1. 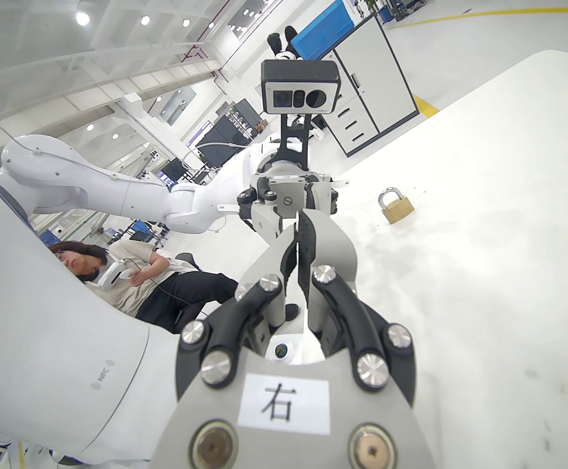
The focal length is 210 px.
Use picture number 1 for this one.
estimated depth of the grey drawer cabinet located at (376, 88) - 175.7 centimetres.
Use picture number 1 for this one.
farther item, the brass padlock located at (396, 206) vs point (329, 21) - Point (329, 21).
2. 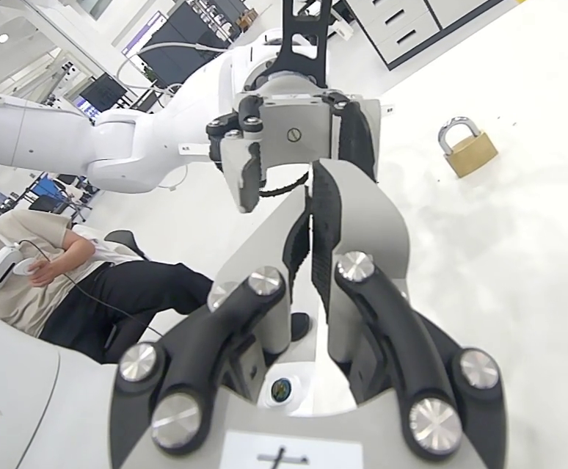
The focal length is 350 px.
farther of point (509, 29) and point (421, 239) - Point (509, 29).
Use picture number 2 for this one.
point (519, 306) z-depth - 25.3 centimetres.
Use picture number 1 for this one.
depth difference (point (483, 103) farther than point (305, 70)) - 20.4 centimetres.
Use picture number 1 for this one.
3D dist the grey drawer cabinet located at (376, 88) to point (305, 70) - 202.7 centimetres.
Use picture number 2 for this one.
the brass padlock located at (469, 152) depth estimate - 32.7 centimetres.
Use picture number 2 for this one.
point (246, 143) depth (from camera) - 18.7 centimetres.
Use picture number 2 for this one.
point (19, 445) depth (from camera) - 31.5 centimetres.
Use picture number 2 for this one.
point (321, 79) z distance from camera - 24.2 centimetres.
